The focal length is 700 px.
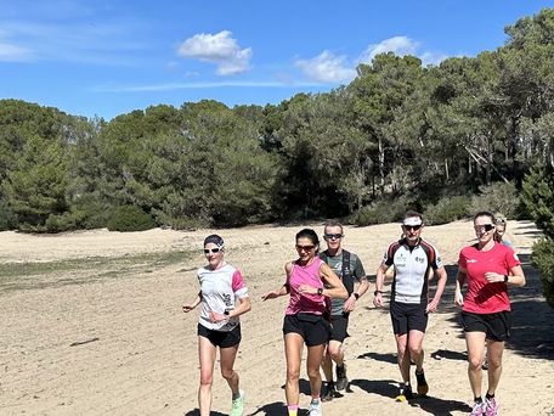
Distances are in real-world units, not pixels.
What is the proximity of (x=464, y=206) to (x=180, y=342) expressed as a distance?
24586 millimetres

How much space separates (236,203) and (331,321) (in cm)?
3715

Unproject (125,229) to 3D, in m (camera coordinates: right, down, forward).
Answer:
(-9.56, 1.35, 44.74)

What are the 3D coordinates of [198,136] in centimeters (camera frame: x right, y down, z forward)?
(-512, -466, 4606)

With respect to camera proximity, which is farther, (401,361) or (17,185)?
(17,185)

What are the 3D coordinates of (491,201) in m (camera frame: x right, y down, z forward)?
(9.91, -0.31, 31.83)

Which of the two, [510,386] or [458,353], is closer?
[510,386]

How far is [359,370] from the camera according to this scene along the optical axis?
342 inches

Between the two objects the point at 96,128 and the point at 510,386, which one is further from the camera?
the point at 96,128

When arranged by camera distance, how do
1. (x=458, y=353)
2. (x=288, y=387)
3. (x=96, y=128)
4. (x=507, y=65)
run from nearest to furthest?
1. (x=288, y=387)
2. (x=458, y=353)
3. (x=507, y=65)
4. (x=96, y=128)

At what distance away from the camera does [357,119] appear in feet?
134

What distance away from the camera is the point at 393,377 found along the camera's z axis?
8.21 meters

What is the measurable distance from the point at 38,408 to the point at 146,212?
40364mm

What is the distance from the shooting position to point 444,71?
3837cm

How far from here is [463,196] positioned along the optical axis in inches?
1393

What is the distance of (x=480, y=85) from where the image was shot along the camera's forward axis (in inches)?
1348

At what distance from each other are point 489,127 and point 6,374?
1111 inches

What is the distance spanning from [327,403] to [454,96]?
104 ft

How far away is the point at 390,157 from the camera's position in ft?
143

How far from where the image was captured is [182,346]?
1147 cm

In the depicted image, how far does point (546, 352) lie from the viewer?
9033 mm

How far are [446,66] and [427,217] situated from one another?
9254 millimetres

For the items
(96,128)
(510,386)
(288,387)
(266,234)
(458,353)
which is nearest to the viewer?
(288,387)
